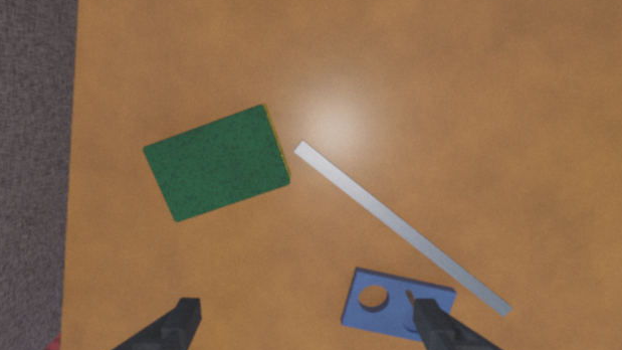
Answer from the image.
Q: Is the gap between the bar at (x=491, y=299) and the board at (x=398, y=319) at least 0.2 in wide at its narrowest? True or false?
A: True.
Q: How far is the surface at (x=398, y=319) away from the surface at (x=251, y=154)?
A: 7.9 in.
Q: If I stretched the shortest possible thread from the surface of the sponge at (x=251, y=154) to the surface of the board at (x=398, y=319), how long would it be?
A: 4.0 in.
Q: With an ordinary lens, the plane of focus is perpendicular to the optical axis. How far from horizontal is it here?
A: 12°.
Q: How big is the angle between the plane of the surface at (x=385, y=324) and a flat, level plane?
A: 0°.
